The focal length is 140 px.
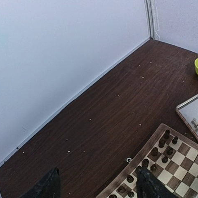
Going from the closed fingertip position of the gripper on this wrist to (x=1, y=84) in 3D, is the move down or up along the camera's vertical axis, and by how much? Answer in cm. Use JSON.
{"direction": "up", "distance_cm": 10.6}

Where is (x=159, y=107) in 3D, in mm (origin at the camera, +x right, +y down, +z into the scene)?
(210, 28, 449)

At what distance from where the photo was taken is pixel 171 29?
66.4 cm

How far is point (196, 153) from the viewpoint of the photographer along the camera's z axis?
0.952 feet

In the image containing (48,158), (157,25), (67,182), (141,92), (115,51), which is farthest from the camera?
(157,25)

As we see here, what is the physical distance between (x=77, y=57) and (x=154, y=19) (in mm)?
551

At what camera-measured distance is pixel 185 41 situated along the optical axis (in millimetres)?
650

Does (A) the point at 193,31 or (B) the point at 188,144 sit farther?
(A) the point at 193,31

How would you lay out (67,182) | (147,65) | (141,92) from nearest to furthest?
1. (67,182)
2. (141,92)
3. (147,65)

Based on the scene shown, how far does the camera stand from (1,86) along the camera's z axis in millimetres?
386

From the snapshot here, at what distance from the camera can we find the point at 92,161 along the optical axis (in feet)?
1.29

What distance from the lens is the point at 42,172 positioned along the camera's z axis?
405 mm

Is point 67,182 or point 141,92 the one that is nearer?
point 67,182

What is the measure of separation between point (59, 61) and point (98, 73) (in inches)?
8.35

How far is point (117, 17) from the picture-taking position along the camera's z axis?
1.885 feet

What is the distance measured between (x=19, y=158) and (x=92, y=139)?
1.060 feet

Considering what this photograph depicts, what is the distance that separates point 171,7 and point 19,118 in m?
0.90

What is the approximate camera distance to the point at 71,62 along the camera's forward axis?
533 mm

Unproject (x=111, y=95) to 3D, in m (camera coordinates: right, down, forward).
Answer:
(0.049, -0.012, 0.546)

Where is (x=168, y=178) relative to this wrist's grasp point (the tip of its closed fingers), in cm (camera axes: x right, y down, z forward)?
(17.5, 14.1, 18.5)

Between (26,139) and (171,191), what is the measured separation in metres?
0.56

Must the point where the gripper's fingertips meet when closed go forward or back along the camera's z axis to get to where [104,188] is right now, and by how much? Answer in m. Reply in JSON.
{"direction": "forward", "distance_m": 0.238}

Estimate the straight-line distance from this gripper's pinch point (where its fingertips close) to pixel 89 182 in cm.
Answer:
32.0

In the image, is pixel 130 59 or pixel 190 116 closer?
pixel 190 116

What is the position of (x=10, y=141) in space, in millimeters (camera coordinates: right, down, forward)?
(-375, 176, 485)

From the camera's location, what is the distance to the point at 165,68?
0.56 m

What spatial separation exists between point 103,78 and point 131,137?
31.9 cm
